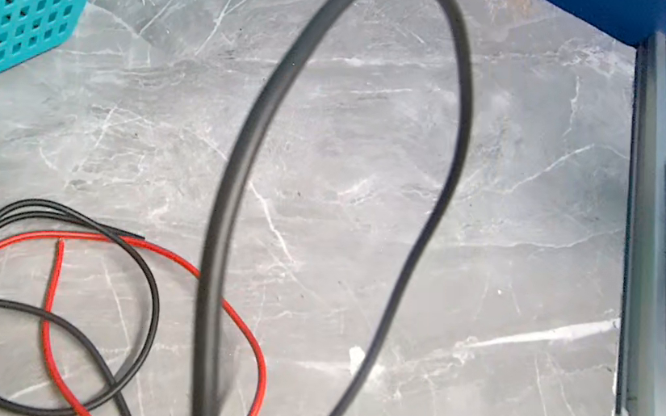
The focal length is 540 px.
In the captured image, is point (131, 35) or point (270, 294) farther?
point (131, 35)

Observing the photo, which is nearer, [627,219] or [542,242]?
[542,242]

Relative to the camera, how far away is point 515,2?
0.568m

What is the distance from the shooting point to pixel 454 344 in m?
0.299

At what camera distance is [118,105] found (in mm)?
288

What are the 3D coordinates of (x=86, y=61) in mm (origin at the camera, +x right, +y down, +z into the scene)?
(-146, -82, 295)

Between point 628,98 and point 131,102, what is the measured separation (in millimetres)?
429

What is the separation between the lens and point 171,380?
221 millimetres

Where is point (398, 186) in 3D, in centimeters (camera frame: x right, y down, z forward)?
(3.5, -1.3, 34.8)

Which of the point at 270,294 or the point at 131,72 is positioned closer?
the point at 270,294

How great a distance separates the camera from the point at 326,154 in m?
0.338

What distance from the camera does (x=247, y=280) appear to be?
0.866 ft

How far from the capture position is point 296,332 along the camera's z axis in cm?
26.1

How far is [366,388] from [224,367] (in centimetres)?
6.6

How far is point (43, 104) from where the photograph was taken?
265 mm

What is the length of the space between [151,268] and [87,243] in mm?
32

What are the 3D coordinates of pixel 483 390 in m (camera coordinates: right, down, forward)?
(0.066, 0.080, 0.291)

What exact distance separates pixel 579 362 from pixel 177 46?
0.921 ft

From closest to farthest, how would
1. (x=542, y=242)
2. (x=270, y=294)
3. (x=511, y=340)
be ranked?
(x=270, y=294)
(x=511, y=340)
(x=542, y=242)

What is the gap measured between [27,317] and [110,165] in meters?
0.086

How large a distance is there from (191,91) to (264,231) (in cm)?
9.8

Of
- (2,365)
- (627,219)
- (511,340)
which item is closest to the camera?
(2,365)

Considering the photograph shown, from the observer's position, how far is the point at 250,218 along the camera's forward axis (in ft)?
0.937
